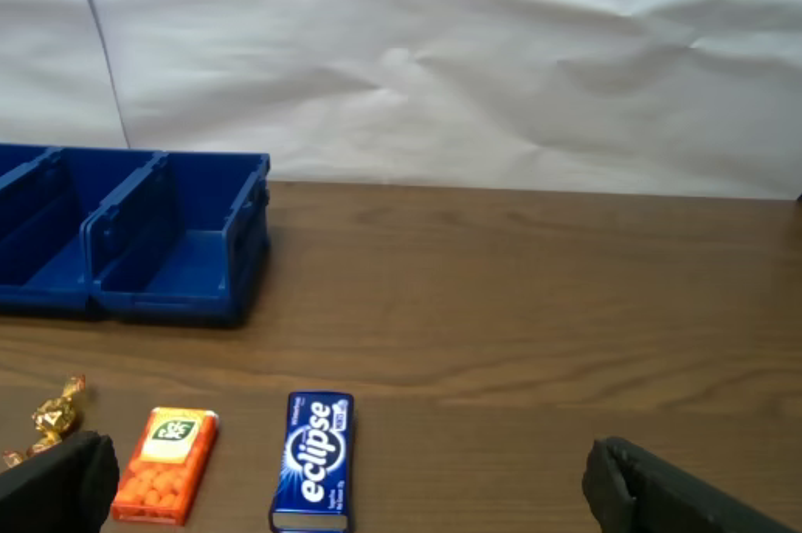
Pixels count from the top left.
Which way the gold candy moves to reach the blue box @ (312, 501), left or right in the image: right.
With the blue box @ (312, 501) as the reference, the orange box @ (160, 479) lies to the left in the picture.
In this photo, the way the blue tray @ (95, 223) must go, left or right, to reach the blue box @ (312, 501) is right.
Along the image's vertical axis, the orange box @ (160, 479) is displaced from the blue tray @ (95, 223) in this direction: down.
